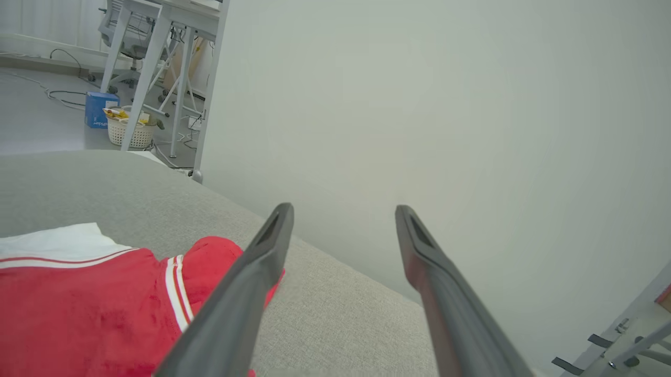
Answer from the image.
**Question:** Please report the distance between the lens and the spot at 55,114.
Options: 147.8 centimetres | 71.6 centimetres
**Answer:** 147.8 centimetres

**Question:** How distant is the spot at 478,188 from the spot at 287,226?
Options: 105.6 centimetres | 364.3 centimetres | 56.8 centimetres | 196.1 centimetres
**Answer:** 56.8 centimetres

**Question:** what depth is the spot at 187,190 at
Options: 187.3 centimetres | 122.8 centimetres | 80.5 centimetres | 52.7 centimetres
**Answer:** 52.7 centimetres

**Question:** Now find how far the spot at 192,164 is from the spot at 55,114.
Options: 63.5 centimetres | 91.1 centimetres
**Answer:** 91.1 centimetres

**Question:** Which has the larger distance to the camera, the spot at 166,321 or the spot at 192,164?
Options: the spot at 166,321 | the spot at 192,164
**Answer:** the spot at 192,164

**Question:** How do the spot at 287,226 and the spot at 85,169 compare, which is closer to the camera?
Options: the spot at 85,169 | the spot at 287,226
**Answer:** the spot at 287,226

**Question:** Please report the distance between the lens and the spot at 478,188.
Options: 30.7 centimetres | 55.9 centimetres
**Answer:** 55.9 centimetres

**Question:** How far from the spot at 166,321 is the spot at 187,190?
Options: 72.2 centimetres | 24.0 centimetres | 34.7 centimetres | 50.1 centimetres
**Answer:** 34.7 centimetres

